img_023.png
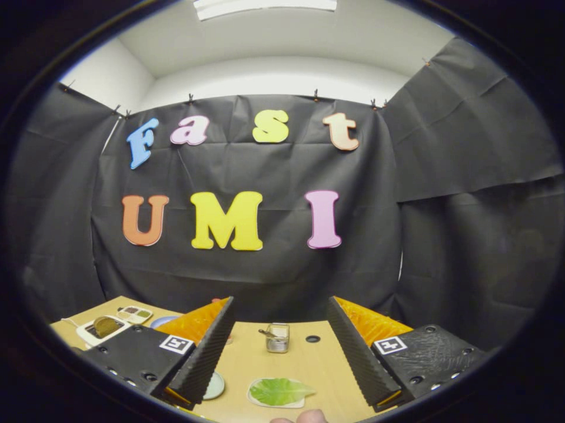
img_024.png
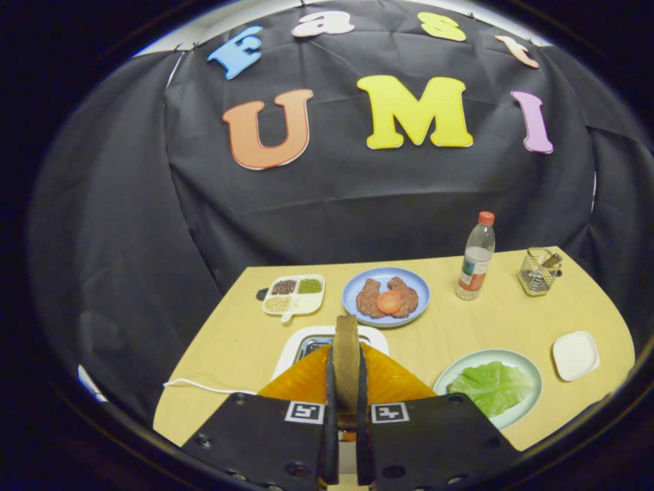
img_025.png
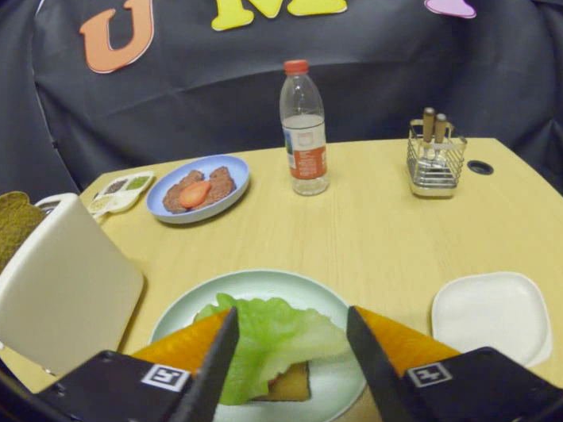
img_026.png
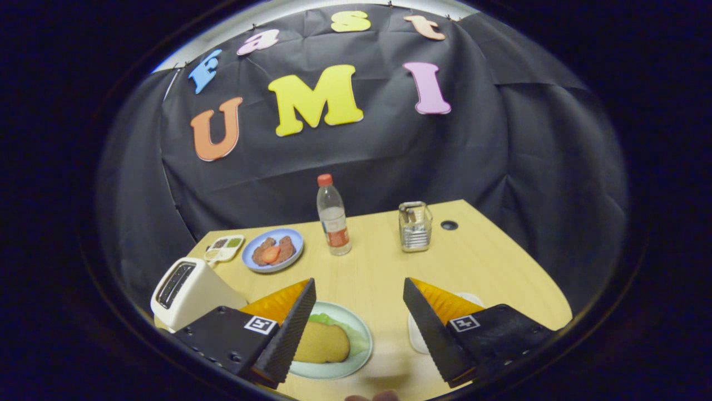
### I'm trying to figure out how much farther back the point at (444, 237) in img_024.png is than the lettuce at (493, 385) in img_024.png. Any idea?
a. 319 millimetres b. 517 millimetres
b.

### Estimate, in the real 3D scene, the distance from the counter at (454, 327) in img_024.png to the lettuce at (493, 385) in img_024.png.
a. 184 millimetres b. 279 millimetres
a.

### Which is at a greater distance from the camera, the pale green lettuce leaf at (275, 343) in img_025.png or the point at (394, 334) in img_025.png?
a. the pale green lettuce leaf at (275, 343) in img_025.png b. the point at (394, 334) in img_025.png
a.

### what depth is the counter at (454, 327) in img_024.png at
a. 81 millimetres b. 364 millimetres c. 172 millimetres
b.

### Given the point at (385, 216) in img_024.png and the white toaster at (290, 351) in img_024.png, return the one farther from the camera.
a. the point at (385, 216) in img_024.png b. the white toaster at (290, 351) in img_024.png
a.

